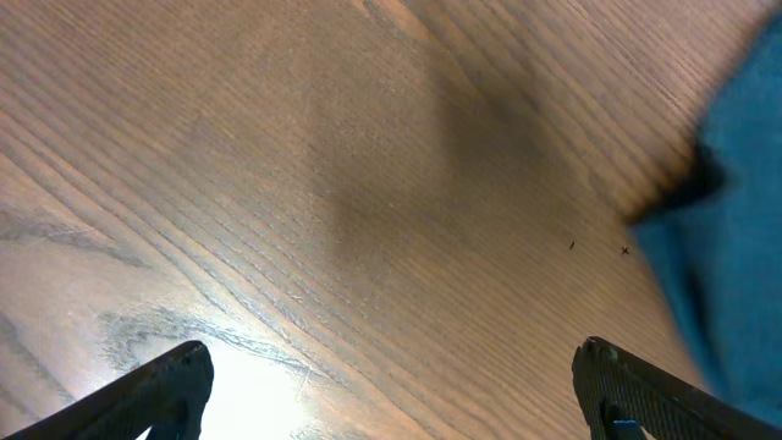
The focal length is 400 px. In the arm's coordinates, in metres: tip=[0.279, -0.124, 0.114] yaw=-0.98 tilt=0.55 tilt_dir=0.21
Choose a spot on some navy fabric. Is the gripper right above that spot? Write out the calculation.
Navy fabric: at (710, 237)
Where the gripper would land: (340, 293)
Offset right in the picture: about 0.249 m
Offset up in the picture: about 0.034 m
Picture right, in the arm's axes = (cos(yaw), sin(yaw)) = (cos(-0.98), sin(-0.98)) = (0.557, -0.830)
Picture up, in the arm's axes = (-sin(yaw), cos(yaw)) = (0.830, 0.557)
Move = offset right * picture right + offset up * picture up = 0.249 * (0.557, -0.830) + 0.034 * (0.830, 0.557) = (0.167, -0.188) m
Target = tip + move = (0.279, -0.124) + (0.167, -0.188) = (0.446, -0.312) m
Length of the move = sqrt(0.167^2 + (-0.188)^2) = 0.251 m
Lined up (within 0.02 m)? 0.251 >= 0.02, so no
